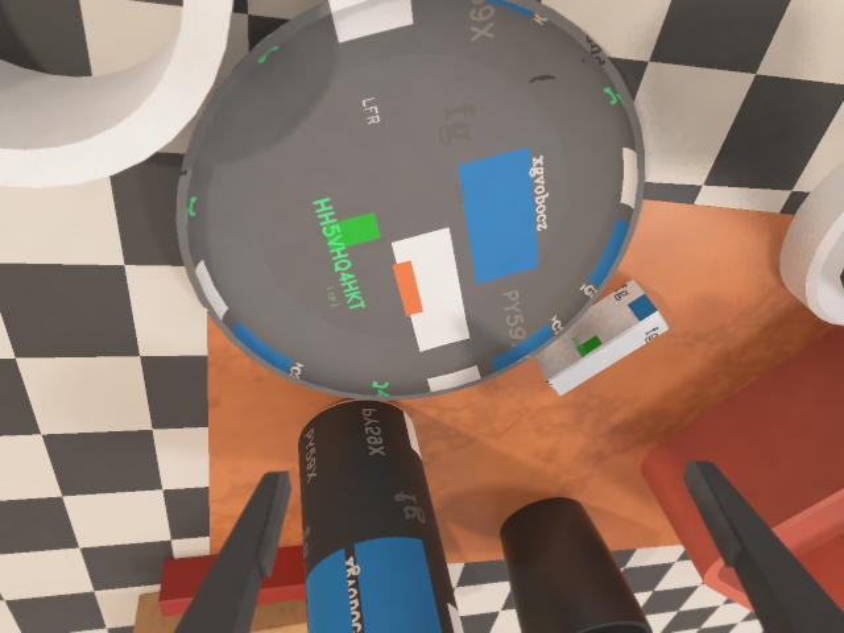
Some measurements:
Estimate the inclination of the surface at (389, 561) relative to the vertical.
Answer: about 0°
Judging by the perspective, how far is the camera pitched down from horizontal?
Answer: about 49°
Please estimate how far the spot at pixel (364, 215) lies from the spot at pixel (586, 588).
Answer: about 221 mm
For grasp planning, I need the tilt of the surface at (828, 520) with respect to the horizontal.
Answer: about 0°
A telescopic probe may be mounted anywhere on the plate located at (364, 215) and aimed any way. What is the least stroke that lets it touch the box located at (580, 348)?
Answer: about 11 mm
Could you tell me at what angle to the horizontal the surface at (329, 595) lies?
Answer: about 90°
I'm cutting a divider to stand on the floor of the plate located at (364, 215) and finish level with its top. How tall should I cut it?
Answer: about 14 mm
